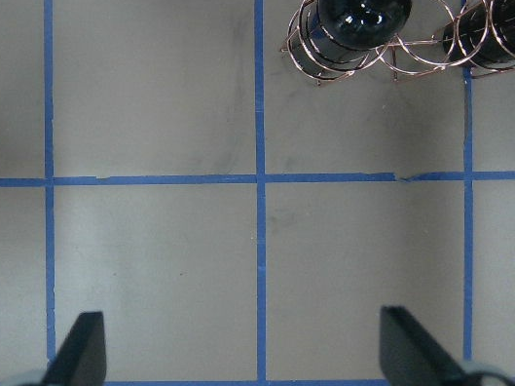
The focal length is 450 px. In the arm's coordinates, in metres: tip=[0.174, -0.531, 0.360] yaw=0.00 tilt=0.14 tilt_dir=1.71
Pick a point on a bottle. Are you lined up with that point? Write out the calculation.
Bottle: pixel (362, 8)
Spot straight below the gripper: (224, 216)
Offset right in the image ≈ 0.104 m
Offset up in the image ≈ 0.172 m
Image right, in the arm's axes = (cos(yaw), sin(yaw)) = (cos(0.00), sin(0.00)) = (1.000, 0.000)
Image up, in the arm's axes = (-sin(yaw), cos(yaw)) = (0.000, 1.000)
Move = offset right · image right + offset up · image up = 0.104 · (1.000, 0.000) + 0.172 · (0.000, 1.000) = (0.104, 0.172) m
New position = tip + move = (0.174, -0.531) + (0.104, 0.172) = (0.278, -0.359) m
Distance to move = √(0.104² + 0.172²) = 0.201 m
Lined up (within 0.02 m)? 0.201 ≥ 0.02, so no
